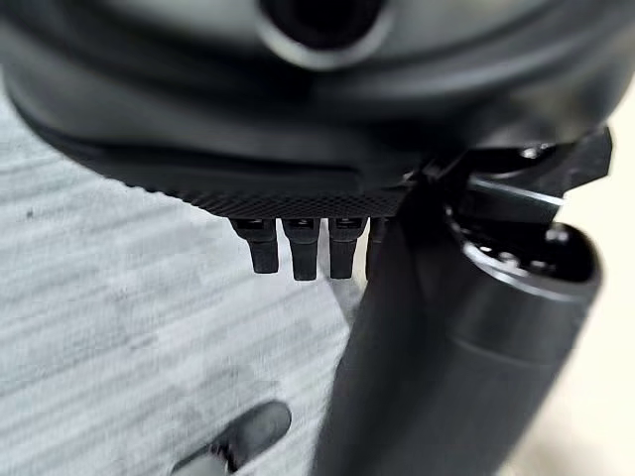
Find the depth of the surface at [223, 190].
around 7.5 cm
From the camera's point of view, is the surface at [419, 163] or the surface at [181, 341] farther away?
the surface at [181, 341]
What is the depth value of the surface at [191, 364]?
around 55.9 cm
Give me the depth of the surface at [323, 191].
around 7.5 cm
How far off is the surface at [191, 364] from the surface at [419, 163]?
around 61.4 cm
Need depth of the surface at [547, 369] from the camera.
around 5.8 cm
